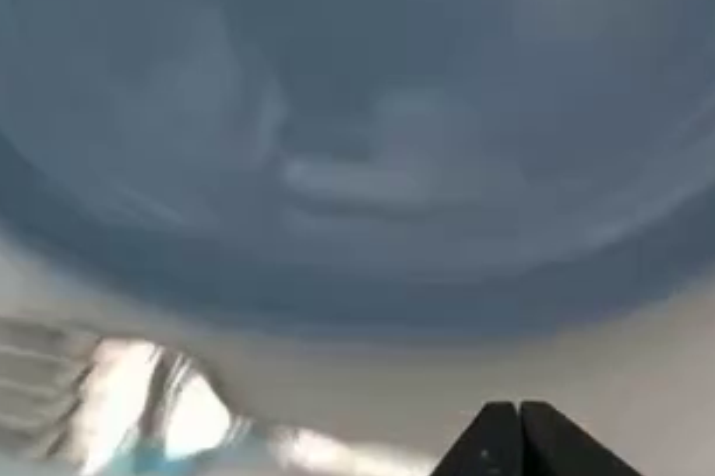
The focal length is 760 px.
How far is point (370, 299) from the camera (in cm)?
13.9
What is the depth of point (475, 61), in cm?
15.7
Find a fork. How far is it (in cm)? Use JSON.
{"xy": [94, 402], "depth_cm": 14.8}
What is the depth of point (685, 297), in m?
0.148
